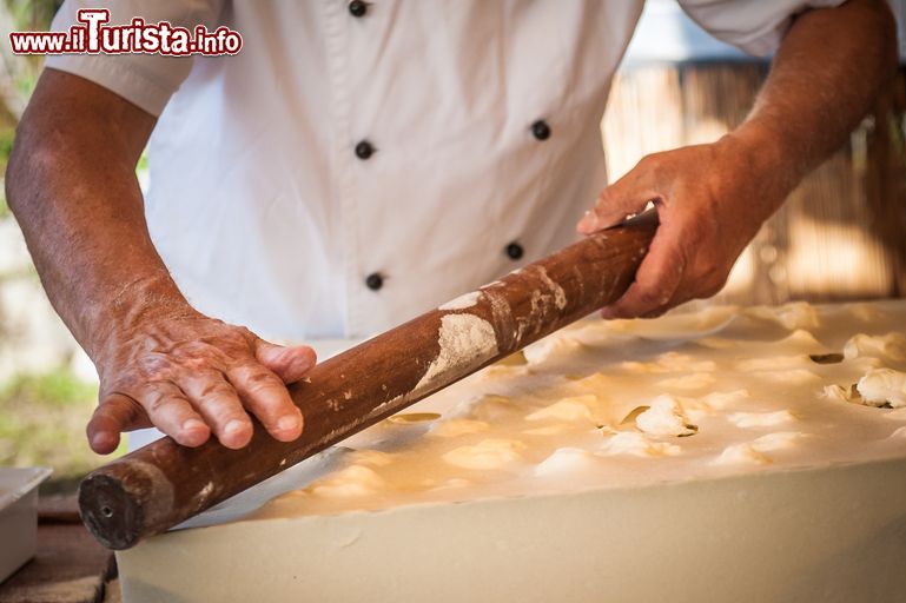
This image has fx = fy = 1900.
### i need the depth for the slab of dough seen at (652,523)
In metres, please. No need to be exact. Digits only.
1.11

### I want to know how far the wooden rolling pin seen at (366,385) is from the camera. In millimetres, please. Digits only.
1162

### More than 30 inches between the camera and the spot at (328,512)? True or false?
true

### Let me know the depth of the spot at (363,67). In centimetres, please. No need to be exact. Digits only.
148

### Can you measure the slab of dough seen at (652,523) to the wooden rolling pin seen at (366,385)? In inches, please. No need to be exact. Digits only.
8

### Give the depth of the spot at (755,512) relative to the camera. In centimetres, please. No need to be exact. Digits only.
112

